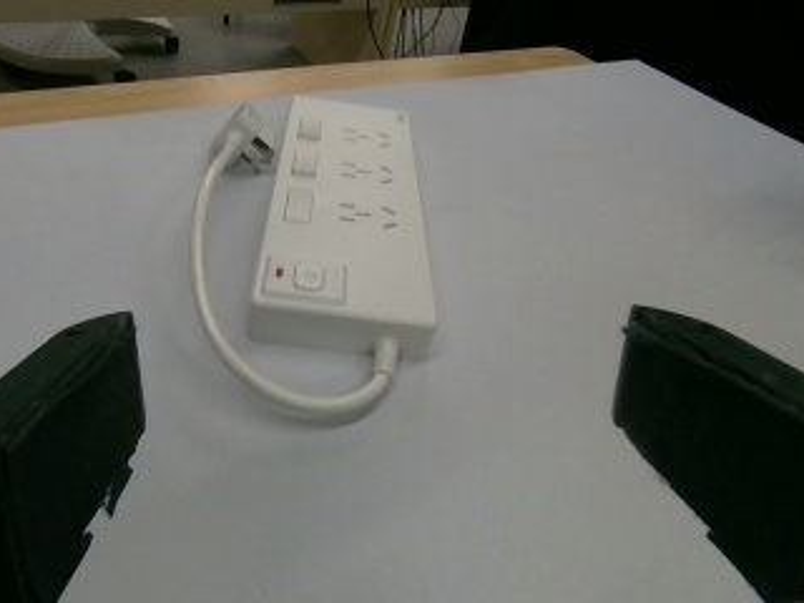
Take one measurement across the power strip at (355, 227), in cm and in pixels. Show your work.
Physical size ≈ 8.3 cm
Opposite edges: (269, 217), (424, 236)
Size in pixels = √((424 − 269)² + (236 − 217)²) = 156 px
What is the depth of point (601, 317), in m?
0.30
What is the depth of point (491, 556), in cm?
19.9
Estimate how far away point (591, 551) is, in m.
0.20
